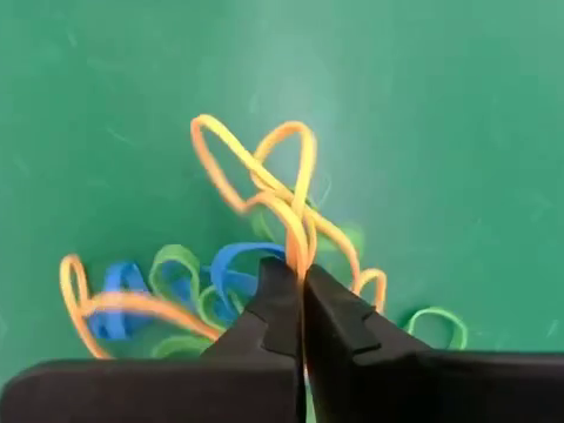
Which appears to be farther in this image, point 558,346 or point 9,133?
point 558,346

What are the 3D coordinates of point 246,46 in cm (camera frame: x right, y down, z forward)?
(-1.6, -7.3, 16.8)

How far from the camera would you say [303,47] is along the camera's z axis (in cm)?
17.2

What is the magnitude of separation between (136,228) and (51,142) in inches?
2.00

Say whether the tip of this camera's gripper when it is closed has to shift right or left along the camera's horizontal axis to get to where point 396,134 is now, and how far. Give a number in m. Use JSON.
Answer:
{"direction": "right", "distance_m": 0.047}

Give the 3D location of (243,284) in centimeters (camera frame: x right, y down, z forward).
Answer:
(-1.6, 3.0, 15.6)

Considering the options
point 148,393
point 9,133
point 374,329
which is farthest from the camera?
point 9,133

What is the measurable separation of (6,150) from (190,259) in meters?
0.089

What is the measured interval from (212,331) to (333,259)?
6.0 centimetres

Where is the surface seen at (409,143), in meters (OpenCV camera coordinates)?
(0.057, -0.031, 0.176)

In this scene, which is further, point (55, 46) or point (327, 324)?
point (55, 46)

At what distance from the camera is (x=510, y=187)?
182 mm

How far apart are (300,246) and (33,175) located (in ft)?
0.397

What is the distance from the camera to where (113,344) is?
0.153 meters

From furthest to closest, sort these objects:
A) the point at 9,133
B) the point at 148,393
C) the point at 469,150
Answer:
the point at 469,150
the point at 9,133
the point at 148,393

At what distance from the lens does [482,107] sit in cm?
18.2

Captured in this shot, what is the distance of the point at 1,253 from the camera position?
0.490 feet

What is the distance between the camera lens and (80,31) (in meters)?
0.158

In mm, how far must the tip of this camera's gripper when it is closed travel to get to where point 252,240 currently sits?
57

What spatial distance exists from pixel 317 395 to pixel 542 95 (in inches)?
7.20

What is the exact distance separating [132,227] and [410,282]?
123mm

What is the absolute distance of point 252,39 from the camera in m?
0.169

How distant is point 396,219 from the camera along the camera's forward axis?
173 mm

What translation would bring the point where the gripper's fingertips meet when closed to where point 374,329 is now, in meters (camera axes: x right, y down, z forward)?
(0.012, 0.002, -0.041)

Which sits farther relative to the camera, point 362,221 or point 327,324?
point 362,221

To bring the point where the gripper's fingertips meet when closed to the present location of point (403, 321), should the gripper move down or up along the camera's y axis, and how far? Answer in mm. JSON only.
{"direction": "down", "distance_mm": 30}

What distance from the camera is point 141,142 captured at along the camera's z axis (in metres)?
0.160
